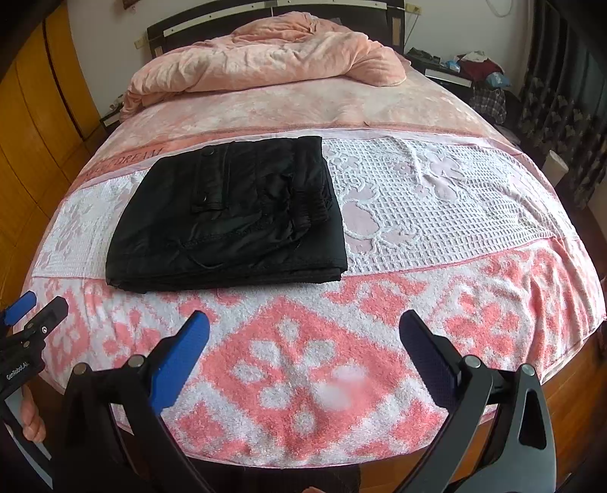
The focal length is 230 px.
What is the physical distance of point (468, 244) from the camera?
293 mm

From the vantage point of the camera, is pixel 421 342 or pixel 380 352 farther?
pixel 380 352

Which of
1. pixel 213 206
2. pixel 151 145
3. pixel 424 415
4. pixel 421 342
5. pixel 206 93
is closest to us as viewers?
pixel 421 342

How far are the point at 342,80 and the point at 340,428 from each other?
98.3 cm

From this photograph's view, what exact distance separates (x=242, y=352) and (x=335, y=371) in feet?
0.35

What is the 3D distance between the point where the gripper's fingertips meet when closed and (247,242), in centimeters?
13.1

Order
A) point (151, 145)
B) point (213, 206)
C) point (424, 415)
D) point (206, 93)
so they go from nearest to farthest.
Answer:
point (424, 415), point (213, 206), point (151, 145), point (206, 93)

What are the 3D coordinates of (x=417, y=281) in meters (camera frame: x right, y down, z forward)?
(0.143, 0.040, 0.272)

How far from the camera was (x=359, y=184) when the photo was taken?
37.1 cm

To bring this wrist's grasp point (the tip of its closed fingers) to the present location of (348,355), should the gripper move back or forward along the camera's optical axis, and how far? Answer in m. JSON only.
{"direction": "forward", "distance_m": 0.102}

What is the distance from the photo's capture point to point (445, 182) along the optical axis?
0.37m

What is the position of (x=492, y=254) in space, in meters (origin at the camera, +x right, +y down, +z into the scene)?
(0.296, 0.007, 0.282)

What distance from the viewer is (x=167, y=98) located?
2.685ft

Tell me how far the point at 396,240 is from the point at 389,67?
0.79m

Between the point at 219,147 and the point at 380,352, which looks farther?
the point at 219,147

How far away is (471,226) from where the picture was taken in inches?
12.29

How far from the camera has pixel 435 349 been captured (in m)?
0.07

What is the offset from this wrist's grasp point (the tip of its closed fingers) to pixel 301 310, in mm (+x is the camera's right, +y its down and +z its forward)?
(-6, 34, 137)

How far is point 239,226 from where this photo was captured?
253 mm

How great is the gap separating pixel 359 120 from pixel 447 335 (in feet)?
1.68

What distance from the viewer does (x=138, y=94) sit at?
2.489 feet

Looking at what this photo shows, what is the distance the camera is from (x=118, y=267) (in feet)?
0.76

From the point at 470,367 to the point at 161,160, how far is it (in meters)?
0.45

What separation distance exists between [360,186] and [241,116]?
439 mm

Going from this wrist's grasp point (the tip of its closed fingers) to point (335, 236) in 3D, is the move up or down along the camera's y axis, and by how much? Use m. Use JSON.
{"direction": "up", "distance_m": 0.051}

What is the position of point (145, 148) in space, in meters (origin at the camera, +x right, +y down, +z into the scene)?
(-0.486, -0.309, 0.541)
